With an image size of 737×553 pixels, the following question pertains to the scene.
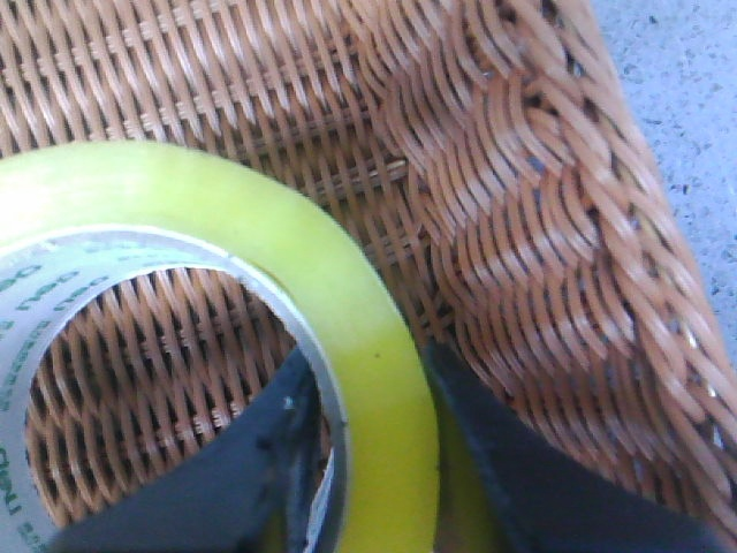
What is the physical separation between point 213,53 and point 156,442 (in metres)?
0.113

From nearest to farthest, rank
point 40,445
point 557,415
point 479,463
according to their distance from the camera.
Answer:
1. point 479,463
2. point 557,415
3. point 40,445

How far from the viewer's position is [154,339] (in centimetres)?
16.2

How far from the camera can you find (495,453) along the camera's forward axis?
7.7cm

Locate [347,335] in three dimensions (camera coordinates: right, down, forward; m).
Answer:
(-0.004, 0.014, 0.097)

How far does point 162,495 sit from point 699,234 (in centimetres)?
16.9

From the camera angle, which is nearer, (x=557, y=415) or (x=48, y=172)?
(x=48, y=172)

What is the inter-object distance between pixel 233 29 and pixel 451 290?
9.9 cm

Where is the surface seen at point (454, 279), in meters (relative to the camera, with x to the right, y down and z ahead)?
(0.024, 0.007, 0.157)

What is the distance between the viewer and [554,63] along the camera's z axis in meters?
0.112

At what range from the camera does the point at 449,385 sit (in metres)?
0.097

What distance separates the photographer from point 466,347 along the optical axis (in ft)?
0.529

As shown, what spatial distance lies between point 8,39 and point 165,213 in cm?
11.8

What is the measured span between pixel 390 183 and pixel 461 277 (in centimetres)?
3.4

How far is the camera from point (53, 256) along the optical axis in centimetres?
10.0

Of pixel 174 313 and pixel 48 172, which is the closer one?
pixel 48 172

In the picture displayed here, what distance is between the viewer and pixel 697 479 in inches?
4.34

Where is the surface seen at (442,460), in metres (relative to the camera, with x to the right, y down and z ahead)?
(0.013, 0.035, 0.098)

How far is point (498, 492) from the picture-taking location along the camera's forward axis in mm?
71

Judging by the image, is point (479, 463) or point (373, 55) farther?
point (373, 55)

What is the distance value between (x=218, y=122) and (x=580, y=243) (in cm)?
10.6

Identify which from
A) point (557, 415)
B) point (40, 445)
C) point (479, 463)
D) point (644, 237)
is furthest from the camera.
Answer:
point (40, 445)

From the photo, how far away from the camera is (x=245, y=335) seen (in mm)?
163
